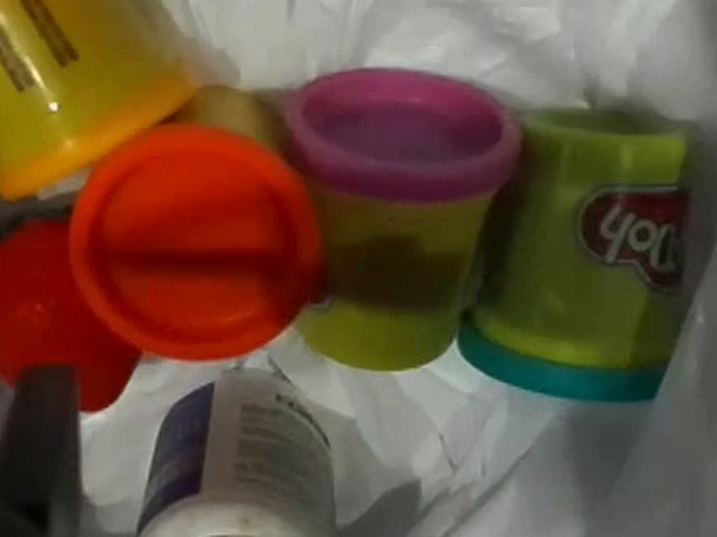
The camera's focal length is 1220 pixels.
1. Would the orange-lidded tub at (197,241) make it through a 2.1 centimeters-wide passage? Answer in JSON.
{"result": false}
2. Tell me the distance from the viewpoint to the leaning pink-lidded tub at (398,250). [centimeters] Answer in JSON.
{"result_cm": 25.4}
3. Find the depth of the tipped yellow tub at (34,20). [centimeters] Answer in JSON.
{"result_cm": 24.6}
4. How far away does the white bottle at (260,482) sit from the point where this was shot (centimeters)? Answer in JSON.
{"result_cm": 27.2}
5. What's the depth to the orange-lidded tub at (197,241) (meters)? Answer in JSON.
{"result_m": 0.250}
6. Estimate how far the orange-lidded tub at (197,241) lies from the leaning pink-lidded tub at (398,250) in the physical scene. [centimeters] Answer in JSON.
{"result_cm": 4.2}
